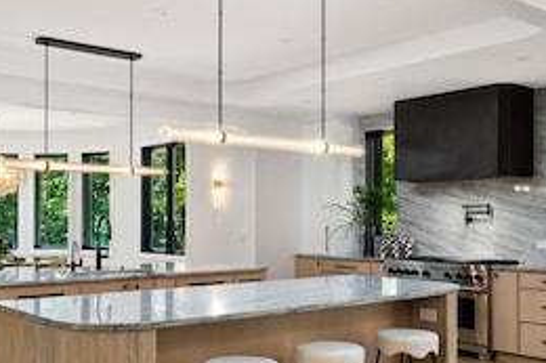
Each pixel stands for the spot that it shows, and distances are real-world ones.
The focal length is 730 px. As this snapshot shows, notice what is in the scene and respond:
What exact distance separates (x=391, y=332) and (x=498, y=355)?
3.08 m

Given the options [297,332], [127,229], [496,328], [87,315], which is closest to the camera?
[87,315]

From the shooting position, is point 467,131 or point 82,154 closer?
point 467,131

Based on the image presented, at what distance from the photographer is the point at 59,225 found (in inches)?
469

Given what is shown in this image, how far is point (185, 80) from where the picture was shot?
7.82 meters

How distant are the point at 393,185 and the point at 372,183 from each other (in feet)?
1.77

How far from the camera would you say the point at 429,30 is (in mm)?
5908

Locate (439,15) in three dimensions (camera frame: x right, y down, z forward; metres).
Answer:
(1.24, -1.25, 5.49)

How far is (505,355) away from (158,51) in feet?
13.8

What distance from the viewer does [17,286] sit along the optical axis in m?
5.01

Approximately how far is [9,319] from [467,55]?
13.1 ft

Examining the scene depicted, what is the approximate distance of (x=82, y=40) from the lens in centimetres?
612

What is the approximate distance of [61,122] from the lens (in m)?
10.5

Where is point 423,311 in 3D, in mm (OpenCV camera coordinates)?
(956, 830, 4771)

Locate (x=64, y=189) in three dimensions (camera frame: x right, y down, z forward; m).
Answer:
(-3.41, 0.13, 11.81)

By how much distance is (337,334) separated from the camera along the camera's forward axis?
445 cm

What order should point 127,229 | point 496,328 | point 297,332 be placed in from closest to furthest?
point 297,332 → point 496,328 → point 127,229

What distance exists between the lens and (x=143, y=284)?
19.3 ft

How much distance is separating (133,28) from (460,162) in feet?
11.3

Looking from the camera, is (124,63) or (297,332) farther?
(124,63)

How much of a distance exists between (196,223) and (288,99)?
6.45ft

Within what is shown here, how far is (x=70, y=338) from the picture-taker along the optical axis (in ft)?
10.3
